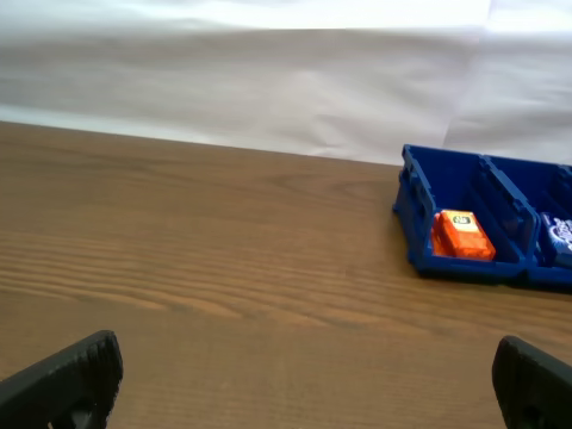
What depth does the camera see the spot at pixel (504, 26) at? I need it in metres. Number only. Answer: 0.510
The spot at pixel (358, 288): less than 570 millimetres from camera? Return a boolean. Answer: true
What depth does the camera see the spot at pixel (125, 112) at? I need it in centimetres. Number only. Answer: 60.4
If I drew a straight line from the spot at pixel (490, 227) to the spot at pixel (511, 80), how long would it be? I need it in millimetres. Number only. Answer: 277
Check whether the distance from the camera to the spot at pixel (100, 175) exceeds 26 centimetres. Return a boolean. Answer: true
